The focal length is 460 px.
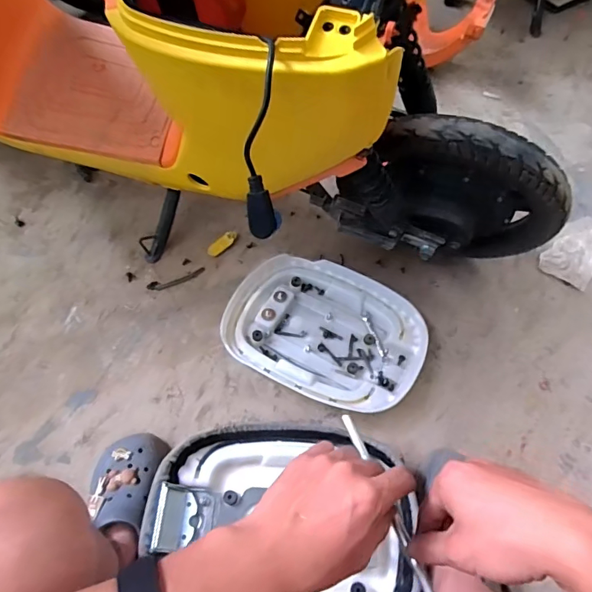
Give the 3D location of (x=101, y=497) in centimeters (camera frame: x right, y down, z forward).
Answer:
(-27.8, 28.8, 64.9)

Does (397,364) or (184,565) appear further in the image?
(397,364)

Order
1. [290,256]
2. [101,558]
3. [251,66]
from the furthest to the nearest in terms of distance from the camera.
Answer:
[290,256]
[251,66]
[101,558]

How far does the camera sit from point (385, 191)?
2.161 feet

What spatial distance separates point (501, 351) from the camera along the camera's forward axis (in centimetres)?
84.1

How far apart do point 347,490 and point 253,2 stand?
727 mm

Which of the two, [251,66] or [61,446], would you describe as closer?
[251,66]

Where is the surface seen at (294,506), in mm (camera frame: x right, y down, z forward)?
(-1, 137, 295)

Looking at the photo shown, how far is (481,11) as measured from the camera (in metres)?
1.225

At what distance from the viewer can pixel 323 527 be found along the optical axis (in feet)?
0.927

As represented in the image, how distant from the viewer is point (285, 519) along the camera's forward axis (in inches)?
11.41

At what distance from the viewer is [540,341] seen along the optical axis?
0.859m

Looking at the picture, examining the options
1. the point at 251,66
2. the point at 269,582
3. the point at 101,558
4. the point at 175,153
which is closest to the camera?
the point at 269,582

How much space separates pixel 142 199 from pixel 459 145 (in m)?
0.702

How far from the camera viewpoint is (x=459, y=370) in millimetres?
819

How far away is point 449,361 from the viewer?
32.71 inches

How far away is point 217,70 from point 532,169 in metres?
0.432

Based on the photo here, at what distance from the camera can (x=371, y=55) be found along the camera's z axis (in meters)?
0.420

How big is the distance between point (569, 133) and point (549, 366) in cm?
67.1

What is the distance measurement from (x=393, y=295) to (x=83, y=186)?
748 mm

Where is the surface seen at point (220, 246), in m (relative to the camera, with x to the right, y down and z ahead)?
(-0.159, -0.105, 0.974)

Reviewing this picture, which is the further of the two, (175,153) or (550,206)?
(175,153)

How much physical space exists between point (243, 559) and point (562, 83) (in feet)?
4.783
